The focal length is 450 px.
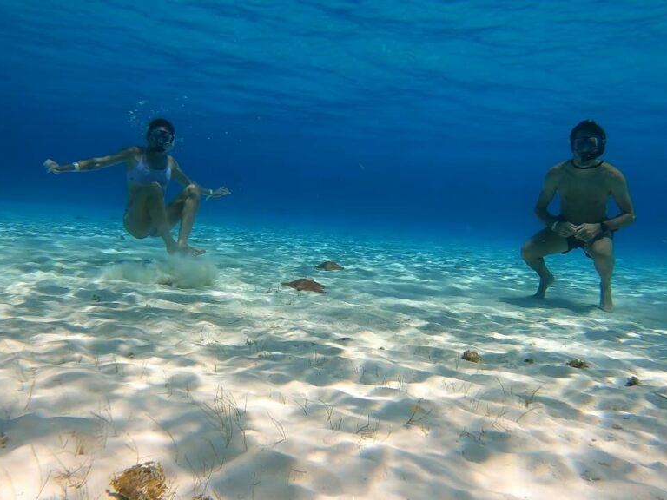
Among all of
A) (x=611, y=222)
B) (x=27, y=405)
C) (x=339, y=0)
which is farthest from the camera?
(x=339, y=0)

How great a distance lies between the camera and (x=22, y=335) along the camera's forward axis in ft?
12.8

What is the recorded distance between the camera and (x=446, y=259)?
1481 centimetres

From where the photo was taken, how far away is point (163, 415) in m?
2.65

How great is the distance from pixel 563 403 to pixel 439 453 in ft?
4.56

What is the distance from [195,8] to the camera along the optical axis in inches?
836

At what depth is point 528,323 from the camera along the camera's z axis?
5788mm

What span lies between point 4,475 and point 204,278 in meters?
4.99

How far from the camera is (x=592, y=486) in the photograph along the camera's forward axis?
7.18ft

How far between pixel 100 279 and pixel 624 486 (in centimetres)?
647

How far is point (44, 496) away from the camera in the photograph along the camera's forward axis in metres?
1.89

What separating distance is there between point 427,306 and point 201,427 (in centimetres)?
447

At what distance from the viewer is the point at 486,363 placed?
13.3 feet

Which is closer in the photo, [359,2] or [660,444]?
[660,444]

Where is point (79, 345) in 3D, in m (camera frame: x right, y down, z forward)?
(-2.09, 0.79, 3.76)

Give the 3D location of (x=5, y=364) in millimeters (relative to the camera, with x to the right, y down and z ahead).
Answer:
(-2308, 806, 3228)

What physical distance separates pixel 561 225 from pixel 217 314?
509 centimetres

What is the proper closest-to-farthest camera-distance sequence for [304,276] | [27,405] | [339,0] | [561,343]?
[27,405], [561,343], [304,276], [339,0]

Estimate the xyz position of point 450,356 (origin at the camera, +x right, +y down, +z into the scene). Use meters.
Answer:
(1.10, 1.00, 4.20)

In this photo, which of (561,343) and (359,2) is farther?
(359,2)

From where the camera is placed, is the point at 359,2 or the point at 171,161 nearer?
the point at 171,161

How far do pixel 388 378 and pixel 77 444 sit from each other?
6.94 feet

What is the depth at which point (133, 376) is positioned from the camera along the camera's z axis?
3.20 metres
